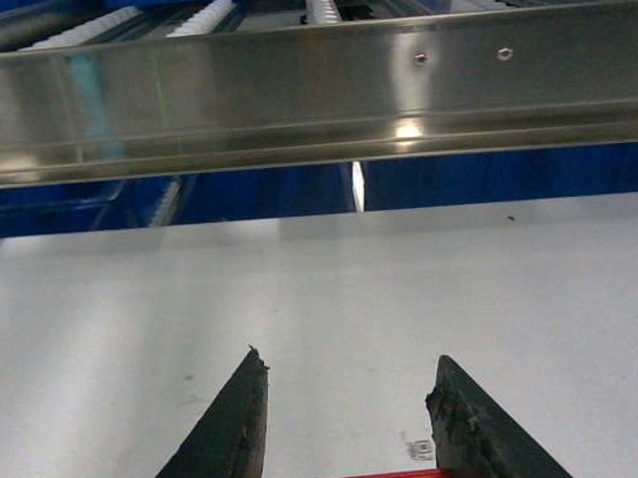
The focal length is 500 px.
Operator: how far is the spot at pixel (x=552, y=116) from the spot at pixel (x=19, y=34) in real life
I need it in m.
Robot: 0.620 m
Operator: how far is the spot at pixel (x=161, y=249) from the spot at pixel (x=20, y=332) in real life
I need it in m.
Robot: 0.132 m
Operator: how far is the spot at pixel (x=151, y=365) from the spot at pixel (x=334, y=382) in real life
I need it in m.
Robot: 0.133 m
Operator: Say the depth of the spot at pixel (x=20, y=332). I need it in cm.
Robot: 38.4 cm
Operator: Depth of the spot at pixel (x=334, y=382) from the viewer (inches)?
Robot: 13.2 in
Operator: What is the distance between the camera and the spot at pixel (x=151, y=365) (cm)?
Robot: 35.3 cm
